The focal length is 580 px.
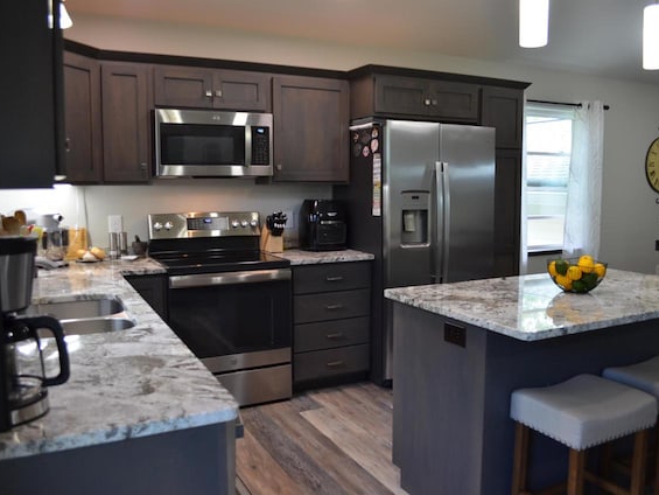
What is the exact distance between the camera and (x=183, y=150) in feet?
11.8

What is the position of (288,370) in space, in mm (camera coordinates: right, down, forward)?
(-259, 781, 3666)

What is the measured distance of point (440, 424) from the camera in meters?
2.27

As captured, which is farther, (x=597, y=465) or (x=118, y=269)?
(x=118, y=269)

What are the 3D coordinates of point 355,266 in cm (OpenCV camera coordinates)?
(17, 13, 386)

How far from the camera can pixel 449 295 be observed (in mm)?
2388

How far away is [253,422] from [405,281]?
1333mm

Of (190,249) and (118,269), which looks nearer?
(118,269)

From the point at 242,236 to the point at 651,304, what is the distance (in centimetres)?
263

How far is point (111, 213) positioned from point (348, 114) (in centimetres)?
173

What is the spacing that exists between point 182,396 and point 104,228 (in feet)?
9.34

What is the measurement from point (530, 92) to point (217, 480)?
508 centimetres

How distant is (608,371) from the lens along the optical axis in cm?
232

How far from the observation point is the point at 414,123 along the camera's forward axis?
379 cm

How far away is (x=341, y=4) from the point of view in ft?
11.5

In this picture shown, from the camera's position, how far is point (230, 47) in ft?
13.2

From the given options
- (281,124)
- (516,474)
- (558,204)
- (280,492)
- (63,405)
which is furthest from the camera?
(558,204)

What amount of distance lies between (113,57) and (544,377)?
290 centimetres

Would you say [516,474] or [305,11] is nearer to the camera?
[516,474]

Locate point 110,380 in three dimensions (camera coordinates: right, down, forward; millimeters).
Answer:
(-502, 303, 1329)

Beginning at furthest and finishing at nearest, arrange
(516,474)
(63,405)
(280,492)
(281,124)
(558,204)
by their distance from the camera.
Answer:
(558,204) → (281,124) → (280,492) → (516,474) → (63,405)

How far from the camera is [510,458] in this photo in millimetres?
2132

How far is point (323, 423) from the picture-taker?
330cm
